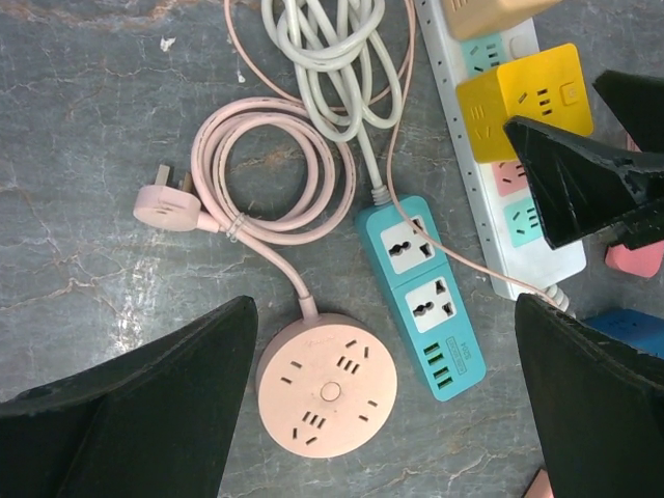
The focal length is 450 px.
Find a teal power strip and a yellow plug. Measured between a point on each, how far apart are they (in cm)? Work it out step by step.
Teal power strip: pixel (411, 267), depth ≈ 32.4 cm
Yellow plug: pixel (533, 88), depth ≈ 27.1 cm
Gap in the image plane ≈ 13.2 cm
Depth gap = 32.4 - 27.1 = 5.3 cm
Total distance = √(gap in the image plane² + depth gap²) = √(13.2² + 5.3²) = 14.2 cm
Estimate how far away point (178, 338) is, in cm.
10.5
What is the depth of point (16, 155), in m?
0.27
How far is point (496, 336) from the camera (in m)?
0.39
